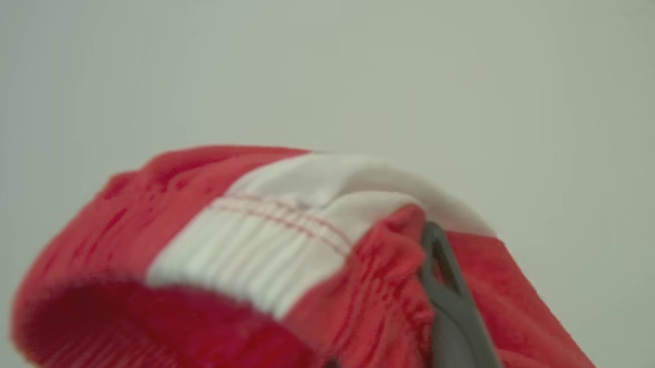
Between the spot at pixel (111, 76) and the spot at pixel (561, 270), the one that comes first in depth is the spot at pixel (111, 76).
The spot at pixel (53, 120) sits 29 cm from the camera.
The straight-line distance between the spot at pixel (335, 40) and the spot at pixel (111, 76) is 15 cm.
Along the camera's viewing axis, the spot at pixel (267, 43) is 31 cm out.
